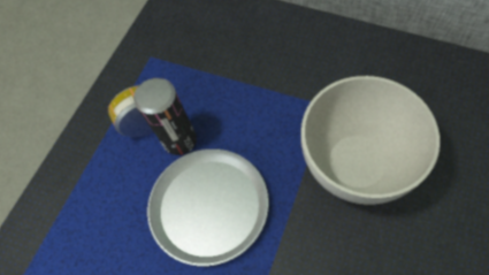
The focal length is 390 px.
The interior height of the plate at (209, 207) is 14 mm.
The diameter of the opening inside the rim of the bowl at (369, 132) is 168 mm.
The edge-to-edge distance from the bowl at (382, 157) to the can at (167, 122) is 162 mm.
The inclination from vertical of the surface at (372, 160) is 90°.
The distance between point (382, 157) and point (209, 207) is 268 mm.
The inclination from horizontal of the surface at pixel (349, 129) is 43°.
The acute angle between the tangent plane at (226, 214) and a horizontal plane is 0°.
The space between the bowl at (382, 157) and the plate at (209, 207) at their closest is 71 mm.
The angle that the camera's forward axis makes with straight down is 28°.
